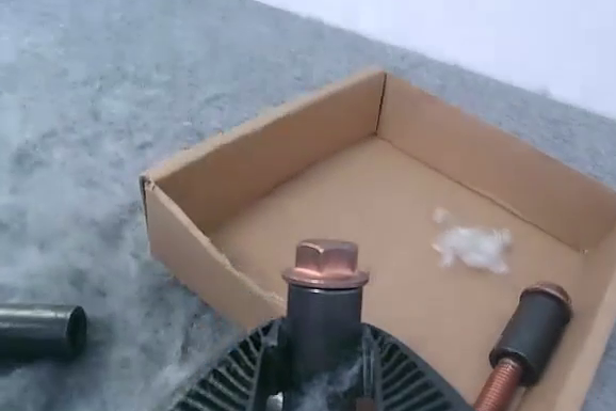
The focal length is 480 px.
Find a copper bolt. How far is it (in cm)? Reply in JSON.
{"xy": [325, 271], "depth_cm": 10.4}
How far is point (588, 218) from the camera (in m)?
0.234
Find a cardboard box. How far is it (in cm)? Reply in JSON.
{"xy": [257, 158], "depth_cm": 20.8}
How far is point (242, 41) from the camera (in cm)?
35.8
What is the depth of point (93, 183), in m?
0.221
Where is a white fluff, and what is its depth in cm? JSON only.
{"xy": [475, 244], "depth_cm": 22.1}
